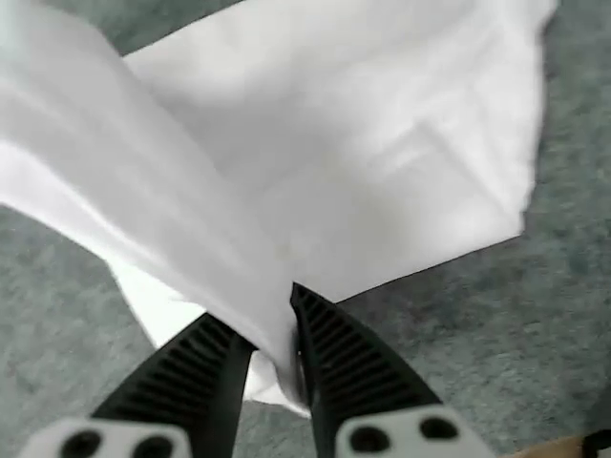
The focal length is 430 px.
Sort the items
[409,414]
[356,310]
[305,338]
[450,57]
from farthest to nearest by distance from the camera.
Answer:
[356,310] > [450,57] > [305,338] > [409,414]

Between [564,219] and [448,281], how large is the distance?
63 mm

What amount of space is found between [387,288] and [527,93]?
0.367ft

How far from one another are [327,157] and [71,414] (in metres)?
0.198

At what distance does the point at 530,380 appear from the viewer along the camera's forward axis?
236 mm

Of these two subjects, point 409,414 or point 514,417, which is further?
point 514,417

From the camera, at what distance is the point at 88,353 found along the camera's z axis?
23.0cm

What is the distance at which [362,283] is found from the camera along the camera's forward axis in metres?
0.221

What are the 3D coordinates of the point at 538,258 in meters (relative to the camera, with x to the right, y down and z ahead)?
(0.123, 0.017, 0.219)

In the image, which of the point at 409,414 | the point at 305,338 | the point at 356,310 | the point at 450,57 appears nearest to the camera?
the point at 409,414

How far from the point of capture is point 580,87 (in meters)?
0.198

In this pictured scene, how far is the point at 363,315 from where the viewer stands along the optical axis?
0.743 feet

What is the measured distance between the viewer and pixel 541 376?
0.773 ft

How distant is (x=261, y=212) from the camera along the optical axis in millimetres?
211

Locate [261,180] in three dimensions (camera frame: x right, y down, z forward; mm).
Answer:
(-16, -21, 207)

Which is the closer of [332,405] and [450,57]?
[332,405]

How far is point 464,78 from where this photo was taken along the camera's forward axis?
0.196 metres

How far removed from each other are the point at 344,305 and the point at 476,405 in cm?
9.5

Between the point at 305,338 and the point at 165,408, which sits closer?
the point at 165,408

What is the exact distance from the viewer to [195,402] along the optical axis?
85 mm

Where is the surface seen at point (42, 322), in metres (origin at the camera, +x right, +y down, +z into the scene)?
(-0.131, 0.051, 0.226)

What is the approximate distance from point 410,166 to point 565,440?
0.607 ft

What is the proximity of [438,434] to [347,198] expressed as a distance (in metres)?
0.143
